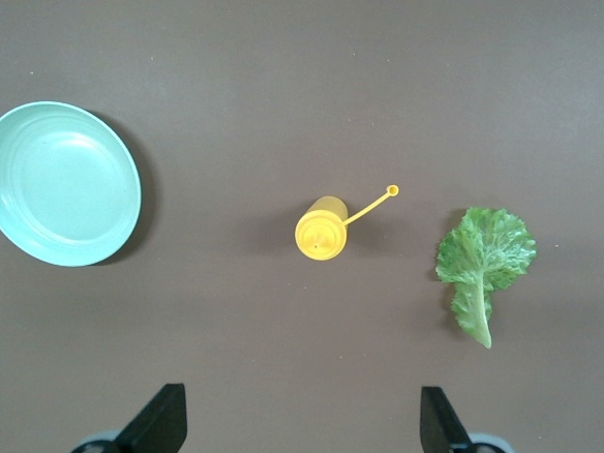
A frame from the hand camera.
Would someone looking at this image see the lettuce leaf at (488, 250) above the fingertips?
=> yep
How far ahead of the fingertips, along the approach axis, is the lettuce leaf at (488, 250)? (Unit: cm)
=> 32.6
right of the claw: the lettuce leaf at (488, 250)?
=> yep
